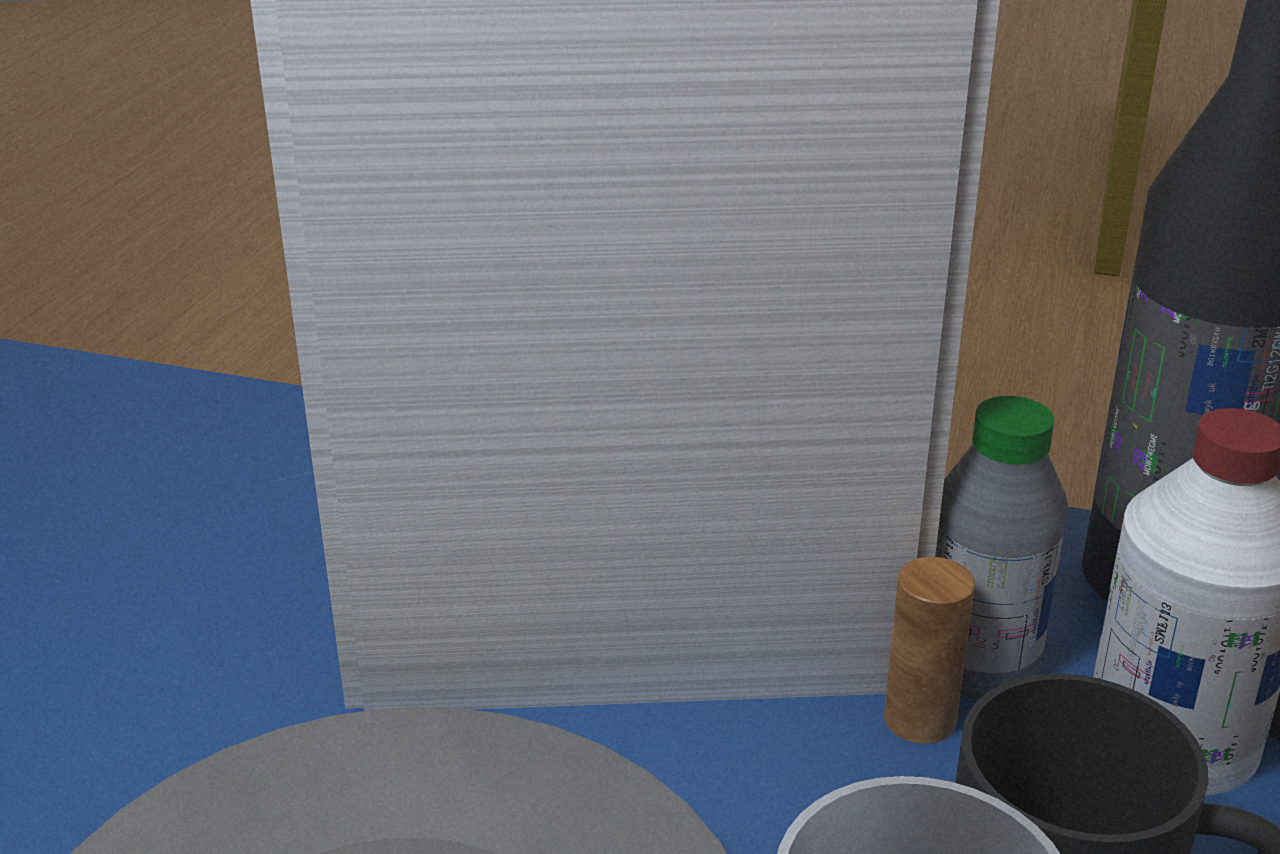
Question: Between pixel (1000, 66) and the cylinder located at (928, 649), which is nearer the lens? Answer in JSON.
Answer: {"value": "cylinder located at (928, 649)"}

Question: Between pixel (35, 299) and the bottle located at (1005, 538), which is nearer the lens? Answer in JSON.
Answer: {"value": "bottle located at (1005, 538)"}

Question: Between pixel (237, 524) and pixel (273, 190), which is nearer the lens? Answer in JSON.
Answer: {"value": "pixel (237, 524)"}

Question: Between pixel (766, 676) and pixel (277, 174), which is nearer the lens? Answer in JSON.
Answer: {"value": "pixel (277, 174)"}

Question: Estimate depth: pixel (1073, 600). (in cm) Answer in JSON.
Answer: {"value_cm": 72.1}

